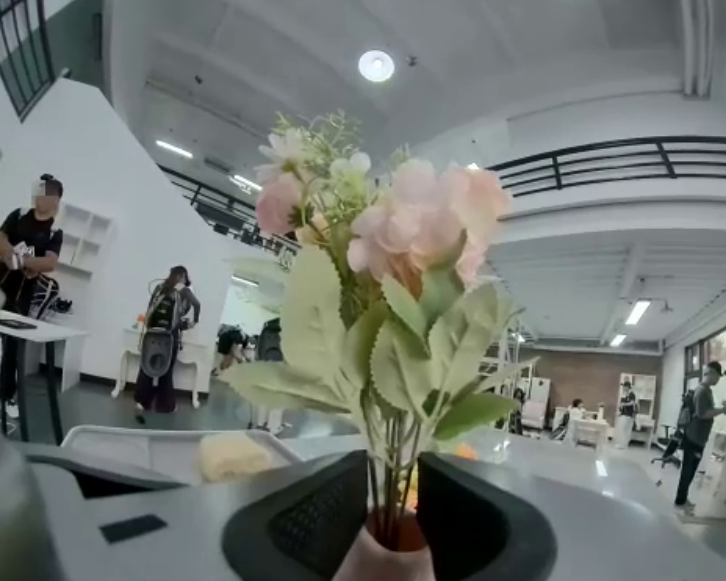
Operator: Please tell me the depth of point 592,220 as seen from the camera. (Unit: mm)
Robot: 1518 millimetres.
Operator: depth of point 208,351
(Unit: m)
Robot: 2.797 metres.
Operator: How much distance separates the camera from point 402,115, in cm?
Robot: 438.1 centimetres.
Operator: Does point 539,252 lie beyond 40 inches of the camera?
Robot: Yes.
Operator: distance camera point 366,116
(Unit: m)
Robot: 4.654 metres.
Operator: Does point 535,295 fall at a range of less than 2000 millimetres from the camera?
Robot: No.
